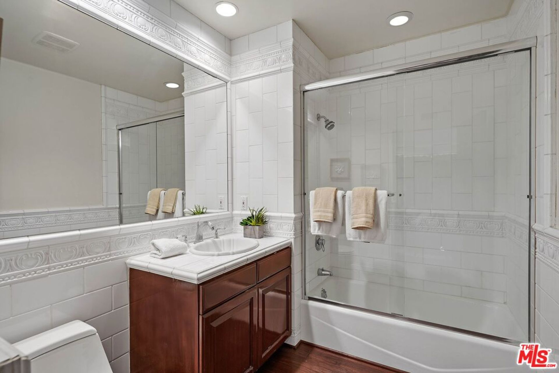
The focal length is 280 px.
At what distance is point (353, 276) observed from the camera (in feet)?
7.08

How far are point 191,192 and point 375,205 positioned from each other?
51.4 inches

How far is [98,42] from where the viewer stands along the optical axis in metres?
1.49

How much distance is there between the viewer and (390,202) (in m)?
1.96

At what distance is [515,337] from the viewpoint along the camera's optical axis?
5.30ft

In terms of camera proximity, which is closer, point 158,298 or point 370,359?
point 158,298

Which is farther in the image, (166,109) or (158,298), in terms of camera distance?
(166,109)

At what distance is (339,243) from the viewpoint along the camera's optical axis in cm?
215

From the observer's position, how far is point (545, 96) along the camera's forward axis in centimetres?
146

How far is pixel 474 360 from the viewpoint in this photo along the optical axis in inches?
64.2

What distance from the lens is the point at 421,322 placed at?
1.82 m

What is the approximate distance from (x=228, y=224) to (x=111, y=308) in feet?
3.30

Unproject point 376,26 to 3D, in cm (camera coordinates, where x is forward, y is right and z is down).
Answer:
(223, 77, -128)

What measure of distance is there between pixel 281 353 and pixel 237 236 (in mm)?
912

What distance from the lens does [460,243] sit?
204cm

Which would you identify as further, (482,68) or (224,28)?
(224,28)

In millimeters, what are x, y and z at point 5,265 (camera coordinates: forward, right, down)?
(1128, -1108, 318)

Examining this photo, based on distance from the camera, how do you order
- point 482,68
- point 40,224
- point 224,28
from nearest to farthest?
point 40,224 → point 482,68 → point 224,28

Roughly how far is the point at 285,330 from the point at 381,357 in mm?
670

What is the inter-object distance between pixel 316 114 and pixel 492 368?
1948 millimetres

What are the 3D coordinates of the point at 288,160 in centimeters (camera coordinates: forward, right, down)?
(212, 7, -20)

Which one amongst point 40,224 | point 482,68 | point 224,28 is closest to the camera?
point 40,224

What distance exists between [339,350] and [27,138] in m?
2.24
